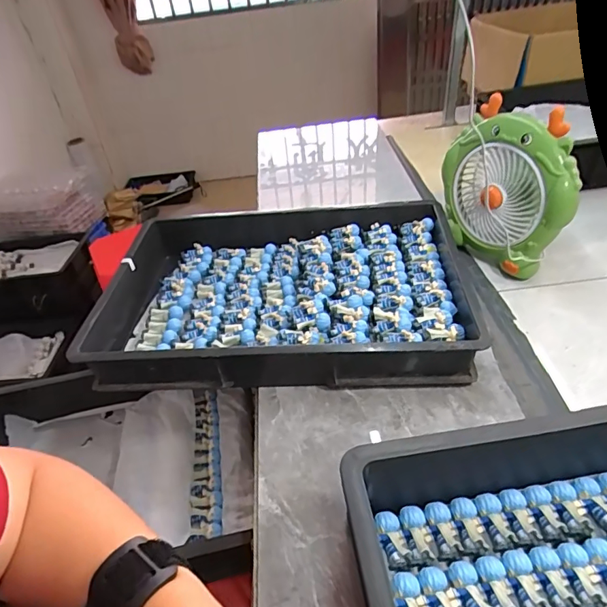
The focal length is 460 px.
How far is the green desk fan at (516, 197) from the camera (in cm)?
85.6
